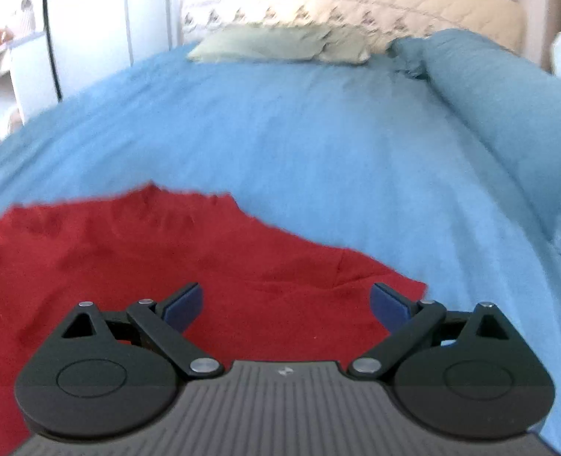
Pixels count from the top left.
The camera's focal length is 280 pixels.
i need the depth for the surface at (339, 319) Approximately 17.2 cm
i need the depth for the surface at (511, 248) Approximately 22.2 cm
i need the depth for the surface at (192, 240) Approximately 22.3 cm
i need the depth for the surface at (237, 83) Approximately 62.2 cm
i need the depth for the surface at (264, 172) Approximately 31.0 cm
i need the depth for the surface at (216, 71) Approximately 73.2 cm
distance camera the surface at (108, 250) Approximately 20.6 cm
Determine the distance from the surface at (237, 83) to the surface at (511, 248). Approximately 66.4 cm
